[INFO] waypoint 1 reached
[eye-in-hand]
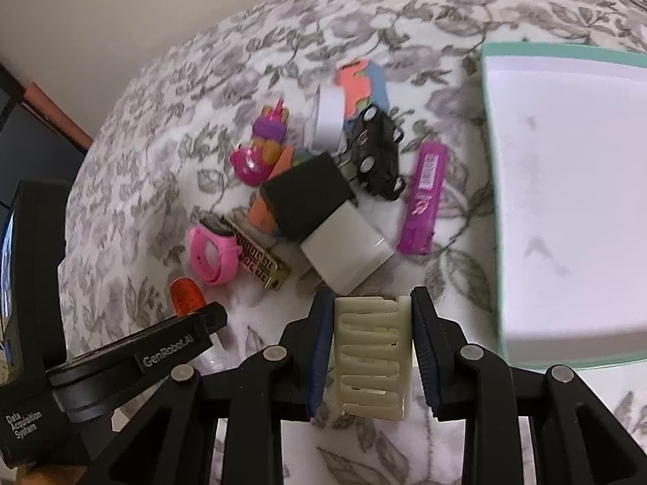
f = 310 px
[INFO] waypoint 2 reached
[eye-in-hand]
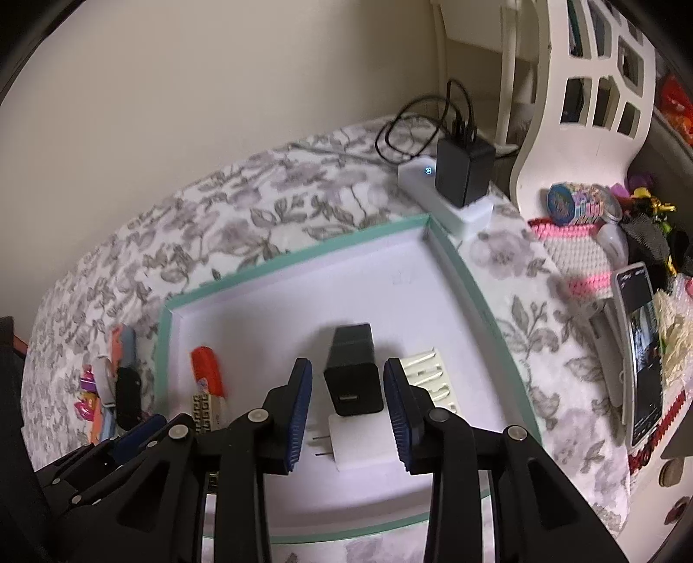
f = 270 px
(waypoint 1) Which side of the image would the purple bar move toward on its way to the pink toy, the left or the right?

left

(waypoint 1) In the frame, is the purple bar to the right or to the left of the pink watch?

right

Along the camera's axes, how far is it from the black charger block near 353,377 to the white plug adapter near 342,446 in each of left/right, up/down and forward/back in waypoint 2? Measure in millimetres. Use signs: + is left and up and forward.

[6, -50, 5]

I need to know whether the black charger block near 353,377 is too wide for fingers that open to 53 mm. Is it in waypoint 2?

No.

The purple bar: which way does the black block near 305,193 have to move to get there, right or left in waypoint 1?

right

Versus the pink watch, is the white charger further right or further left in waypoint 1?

right

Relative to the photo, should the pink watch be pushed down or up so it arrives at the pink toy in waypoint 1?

up

